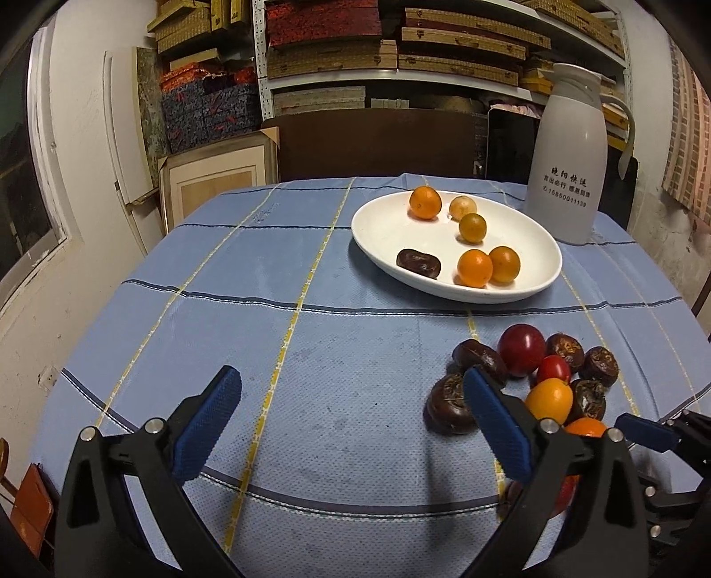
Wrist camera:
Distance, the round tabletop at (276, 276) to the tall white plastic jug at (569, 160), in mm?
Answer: They're about 443 mm apart.
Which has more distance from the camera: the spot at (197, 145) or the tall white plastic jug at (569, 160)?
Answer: the spot at (197, 145)
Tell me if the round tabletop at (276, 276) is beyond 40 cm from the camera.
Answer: No
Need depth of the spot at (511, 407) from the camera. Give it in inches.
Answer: Depth: 3.0 in.
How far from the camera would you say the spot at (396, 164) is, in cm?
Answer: 103.1 cm, roughly.
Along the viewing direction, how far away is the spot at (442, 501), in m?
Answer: Somewhere near 0.118 m.
